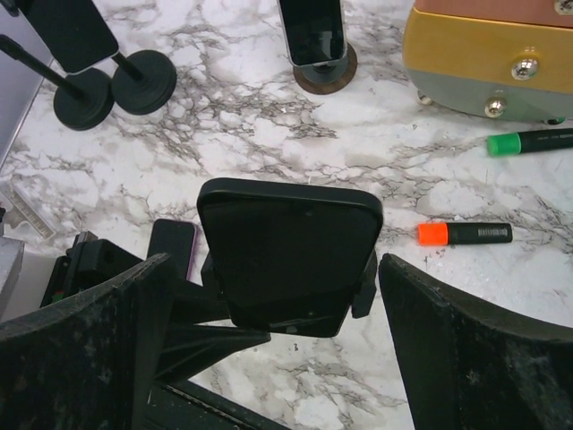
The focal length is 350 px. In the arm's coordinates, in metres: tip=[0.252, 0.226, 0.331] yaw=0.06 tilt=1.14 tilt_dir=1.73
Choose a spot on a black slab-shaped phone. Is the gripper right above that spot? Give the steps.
Black slab-shaped phone: at (291, 246)
Going straight down, the gripper lands at: (284, 268)
Offset right in the image: about 0.005 m
Offset up in the image: about 0.008 m
Image right, in the arm's axes = (cos(yaw), sin(yaw)) = (cos(0.06), sin(0.06)) = (0.998, 0.060)
Image up, in the arm's axes = (-sin(yaw), cos(yaw)) = (-0.060, 0.998)
Move = offset right * image right + offset up * image up = 0.005 * (0.998, 0.060) + 0.008 * (-0.060, 0.998) = (0.005, 0.008) m
Goal = tip + move = (0.252, 0.226) + (0.005, 0.008) = (0.257, 0.234) m
Length of the move = sqrt(0.005^2 + 0.008^2) = 0.009 m
Lined up (within 0.02 m)? 0.009 < 0.02, so yes
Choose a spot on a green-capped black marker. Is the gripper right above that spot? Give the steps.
Green-capped black marker: at (538, 141)
Going straight down, the gripper lands at: (284, 268)
Offset right in the image: about 0.253 m
Offset up in the image: about 0.175 m
Image right, in the arm's axes = (cos(yaw), sin(yaw)) = (cos(0.06), sin(0.06)) = (0.998, 0.060)
Image up, in the arm's axes = (-sin(yaw), cos(yaw)) = (-0.060, 0.998)
Move = offset right * image right + offset up * image up = 0.253 * (0.998, 0.060) + 0.175 * (-0.060, 0.998) = (0.242, 0.190) m
Goal = tip + move = (0.252, 0.226) + (0.242, 0.190) = (0.494, 0.416) m
Length of the move = sqrt(0.242^2 + 0.190^2) = 0.308 m
Lined up (within 0.02 m)? 0.308 >= 0.02, so no
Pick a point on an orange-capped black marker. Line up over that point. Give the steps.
Orange-capped black marker: at (434, 233)
Going straight down, the gripper lands at: (284, 268)
Offset right in the image: about 0.122 m
Offset up in the image: about 0.070 m
Image right, in the arm's axes = (cos(yaw), sin(yaw)) = (cos(0.06), sin(0.06)) = (0.998, 0.060)
Image up, in the arm's axes = (-sin(yaw), cos(yaw)) = (-0.060, 0.998)
Move = offset right * image right + offset up * image up = 0.122 * (0.998, 0.060) + 0.070 * (-0.060, 0.998) = (0.118, 0.077) m
Goal = tip + move = (0.252, 0.226) + (0.118, 0.077) = (0.370, 0.303) m
Length of the move = sqrt(0.118^2 + 0.077^2) = 0.141 m
Lined up before the move (within 0.02 m)? 0.141 >= 0.02, so no
